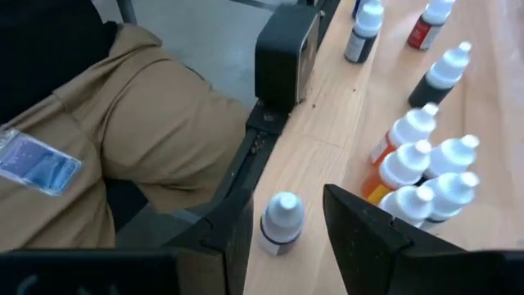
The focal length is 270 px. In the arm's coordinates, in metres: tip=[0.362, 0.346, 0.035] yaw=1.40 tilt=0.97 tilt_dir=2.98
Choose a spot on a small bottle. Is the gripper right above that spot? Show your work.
Small bottle: pixel (443, 76)
Spot straight below the gripper: (289, 193)
Error right in the picture ≈ 0.099 m
Error up in the picture ≈ 0.080 m
Picture right, in the arm's axes = (cos(yaw), sin(yaw)) = (cos(1.40), sin(1.40)) = (0.170, 0.985)
Picture up, in the arm's axes = (-sin(yaw), cos(yaw)) = (-0.985, 0.170)
Move = error right × picture right + error up × picture up = 0.099 × (0.170, 0.985) + 0.080 × (-0.985, 0.170) = (-0.062, 0.111) m
Target = tip + move = (0.362, 0.346) + (-0.062, 0.111) = (0.300, 0.457) m
Length of the move = √((-0.062)² + 0.111²) = 0.127 m
Lined up (within 0.02 m)? 0.127 ≥ 0.02, so no
